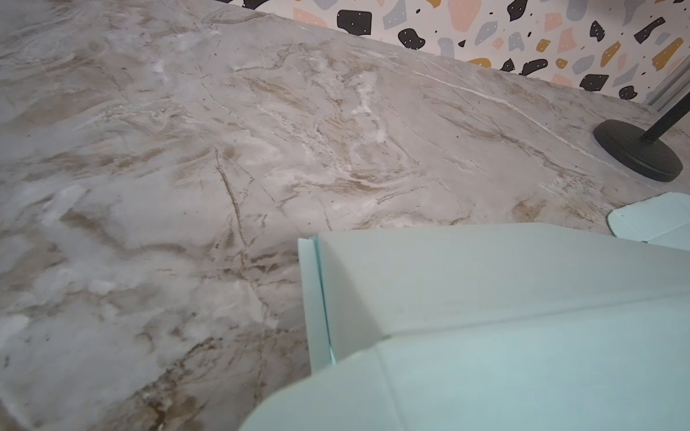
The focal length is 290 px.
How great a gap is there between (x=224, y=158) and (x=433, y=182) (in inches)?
7.08

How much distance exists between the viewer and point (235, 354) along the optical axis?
14.6cm

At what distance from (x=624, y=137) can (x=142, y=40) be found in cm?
60.2

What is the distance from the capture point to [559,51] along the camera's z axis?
553 mm

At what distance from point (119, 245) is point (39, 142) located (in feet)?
0.33

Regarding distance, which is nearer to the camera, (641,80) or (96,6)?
(96,6)

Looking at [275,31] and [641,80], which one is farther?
[641,80]

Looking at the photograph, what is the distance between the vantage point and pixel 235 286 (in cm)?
16.8

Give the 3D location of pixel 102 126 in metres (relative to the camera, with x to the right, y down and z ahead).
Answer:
(-0.177, -0.060, 0.220)

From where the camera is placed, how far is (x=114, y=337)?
0.455 feet

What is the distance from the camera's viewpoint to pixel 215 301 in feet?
0.53

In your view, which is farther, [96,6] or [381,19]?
[381,19]

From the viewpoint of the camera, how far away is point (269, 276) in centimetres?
17.7

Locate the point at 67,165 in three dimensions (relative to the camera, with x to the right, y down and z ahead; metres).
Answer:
(-0.178, -0.030, 0.193)

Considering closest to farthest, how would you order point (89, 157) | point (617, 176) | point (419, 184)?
point (89, 157)
point (419, 184)
point (617, 176)

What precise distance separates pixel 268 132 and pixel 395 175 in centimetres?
11.7

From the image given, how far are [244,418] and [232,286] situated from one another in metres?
0.06

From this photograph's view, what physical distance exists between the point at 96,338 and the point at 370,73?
14.43 inches

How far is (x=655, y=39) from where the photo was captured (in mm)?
558

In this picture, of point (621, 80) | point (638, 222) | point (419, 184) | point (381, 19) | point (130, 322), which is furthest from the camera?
point (621, 80)

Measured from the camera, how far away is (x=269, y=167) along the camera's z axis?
235mm

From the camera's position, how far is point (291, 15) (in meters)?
0.47

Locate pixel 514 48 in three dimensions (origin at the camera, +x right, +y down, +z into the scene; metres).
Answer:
(0.303, -0.277, 0.540)
